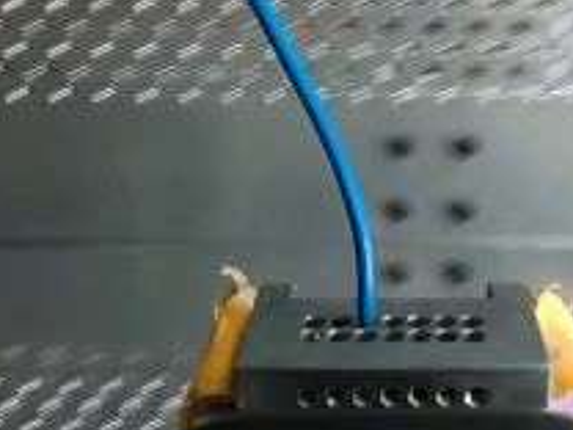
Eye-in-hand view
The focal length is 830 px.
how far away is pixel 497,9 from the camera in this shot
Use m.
Estimated at 0.370 m.
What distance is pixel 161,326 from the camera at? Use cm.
41.4 cm from the camera.
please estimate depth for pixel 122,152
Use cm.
I'd estimate 40.1 cm.
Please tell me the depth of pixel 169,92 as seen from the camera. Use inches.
Maybe 15.5 in.
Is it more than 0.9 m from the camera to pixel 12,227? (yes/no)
No
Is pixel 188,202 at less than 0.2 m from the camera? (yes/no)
No
